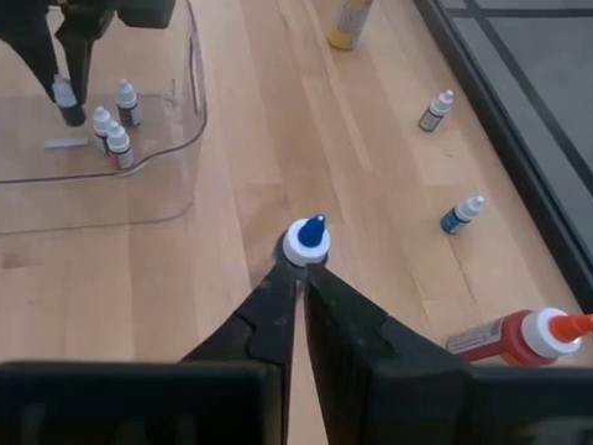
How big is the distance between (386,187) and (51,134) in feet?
1.016

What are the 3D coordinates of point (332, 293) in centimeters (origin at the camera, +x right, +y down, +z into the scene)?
(0.8, 1.5, 8.6)

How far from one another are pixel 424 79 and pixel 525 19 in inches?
92.66

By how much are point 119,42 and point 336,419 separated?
0.448 meters

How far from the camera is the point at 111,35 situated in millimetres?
415

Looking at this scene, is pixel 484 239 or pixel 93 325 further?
pixel 484 239

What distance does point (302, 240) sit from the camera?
0.240 metres

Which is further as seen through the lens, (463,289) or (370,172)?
(370,172)

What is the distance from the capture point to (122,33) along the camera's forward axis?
420mm

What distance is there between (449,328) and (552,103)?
206.7 centimetres

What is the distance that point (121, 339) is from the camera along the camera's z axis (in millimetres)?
271

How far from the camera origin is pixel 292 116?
1.338ft

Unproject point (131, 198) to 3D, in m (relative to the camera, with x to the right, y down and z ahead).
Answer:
(-0.137, -0.020, 0.323)

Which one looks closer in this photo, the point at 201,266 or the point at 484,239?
the point at 201,266

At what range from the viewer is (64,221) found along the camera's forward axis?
0.984 ft

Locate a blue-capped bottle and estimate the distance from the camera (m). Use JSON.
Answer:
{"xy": [307, 239], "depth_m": 0.239}

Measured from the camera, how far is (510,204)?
40.5 cm

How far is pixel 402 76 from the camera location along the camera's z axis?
473 mm
